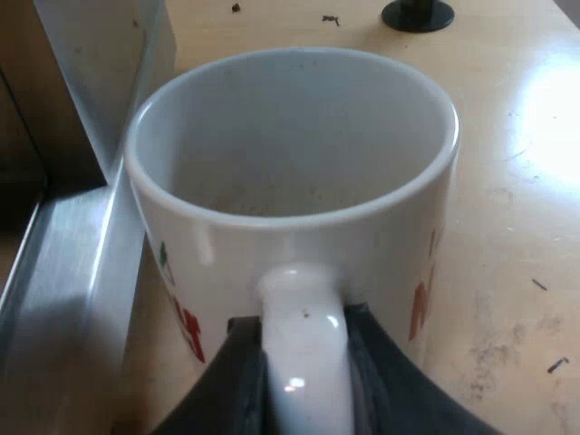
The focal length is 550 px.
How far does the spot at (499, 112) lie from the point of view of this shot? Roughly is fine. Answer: 31 cm
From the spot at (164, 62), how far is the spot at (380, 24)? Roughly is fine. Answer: 17 cm
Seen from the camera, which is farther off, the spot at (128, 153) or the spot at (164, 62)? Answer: The spot at (164, 62)
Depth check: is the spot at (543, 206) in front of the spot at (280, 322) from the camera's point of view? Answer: No
